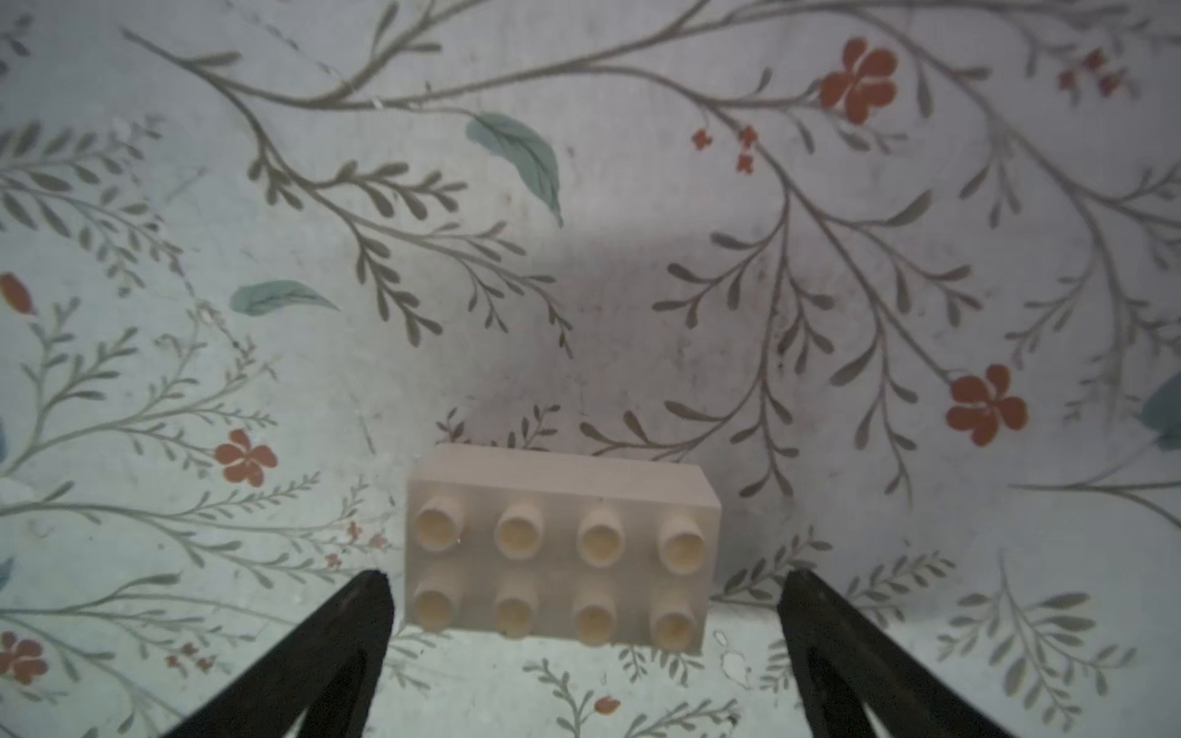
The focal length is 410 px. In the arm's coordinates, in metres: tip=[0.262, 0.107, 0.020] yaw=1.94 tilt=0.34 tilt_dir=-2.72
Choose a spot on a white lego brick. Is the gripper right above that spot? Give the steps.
White lego brick: at (561, 548)
Where the gripper would land: (588, 596)
Offset right in the picture ≈ -0.006 m
Offset up in the picture ≈ 0.016 m
Picture right, in the arm's axes = (cos(yaw), sin(yaw)) = (cos(1.94), sin(1.94)) = (-0.361, 0.933)
Picture up, in the arm's axes = (-sin(yaw), cos(yaw)) = (-0.933, -0.361)
Move = offset right * picture right + offset up * picture up = -0.006 * (-0.361, 0.933) + 0.016 * (-0.933, -0.361) = (-0.013, -0.011) m
Target = tip + move = (0.262, 0.107) + (-0.013, -0.011) = (0.249, 0.096) m
Distance to move = sqrt((-0.013)^2 + (-0.011)^2) = 0.017 m
Lined up (within 0.02 m)? 0.017 < 0.02, so yes
